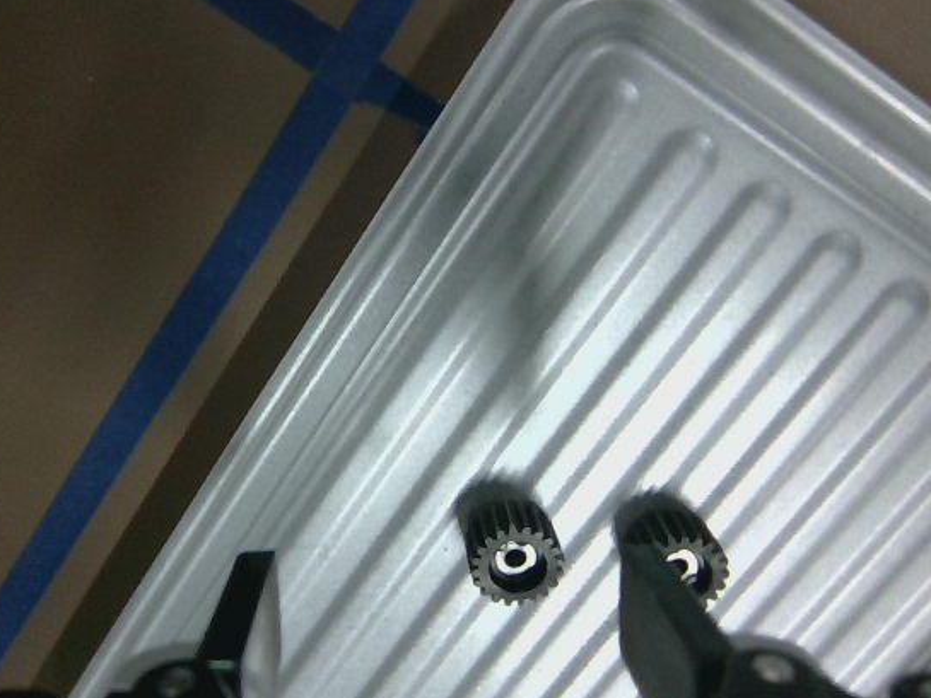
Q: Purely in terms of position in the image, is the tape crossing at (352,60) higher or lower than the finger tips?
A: Higher
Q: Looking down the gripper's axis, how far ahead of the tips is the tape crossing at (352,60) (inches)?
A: 0.6 inches
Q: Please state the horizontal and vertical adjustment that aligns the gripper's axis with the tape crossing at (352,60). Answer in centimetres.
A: Left: 1.9 centimetres, up: 10.6 centimetres
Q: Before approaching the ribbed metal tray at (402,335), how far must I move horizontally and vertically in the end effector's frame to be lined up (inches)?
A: Left: 0.3 inches, up: 1.9 inches
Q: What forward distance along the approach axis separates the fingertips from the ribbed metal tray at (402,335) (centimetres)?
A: 2.3 centimetres
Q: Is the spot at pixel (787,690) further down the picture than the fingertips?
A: Yes
